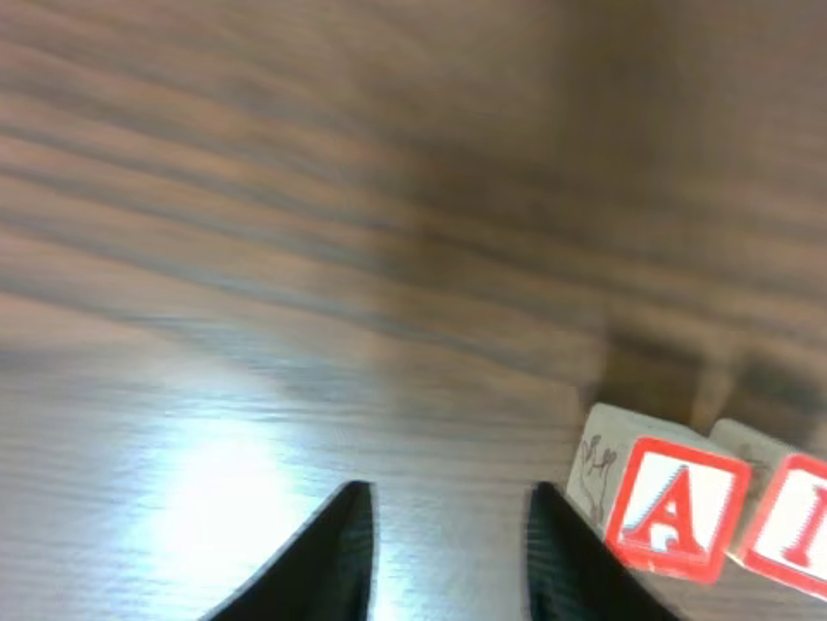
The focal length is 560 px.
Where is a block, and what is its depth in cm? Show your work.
Pixel: (817, 511)
Opposite edges: (756, 571), (809, 456)
Apparent size = √((809 − 756)² + (571 − 456)²) = 127 px
Physical size ≈ 3.0 cm
Distance from the camera = focal length × physical size / apparent size = 560 × 3.0 / 127 = 13.2 cm
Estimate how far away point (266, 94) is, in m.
0.142
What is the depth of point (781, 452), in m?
0.132
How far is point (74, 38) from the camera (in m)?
0.137
